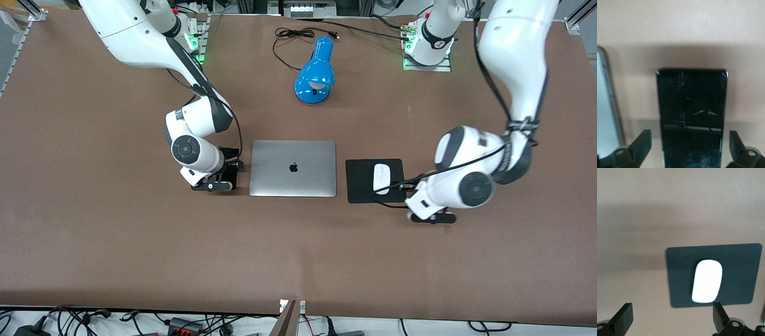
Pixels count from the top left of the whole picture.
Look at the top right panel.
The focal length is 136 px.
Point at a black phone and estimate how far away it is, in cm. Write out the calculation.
Position in the image: (691, 112)
Edge pixels: (660, 118), (724, 118)
Apparent size = 724 - 660 = 64 px
Real size: about 6.9 cm
Distance from the camera = focal length * real size / apparent size = 136 * 6.9 / 64 = 14.7 cm
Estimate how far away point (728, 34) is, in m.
0.127
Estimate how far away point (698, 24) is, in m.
0.126
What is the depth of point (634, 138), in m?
0.169
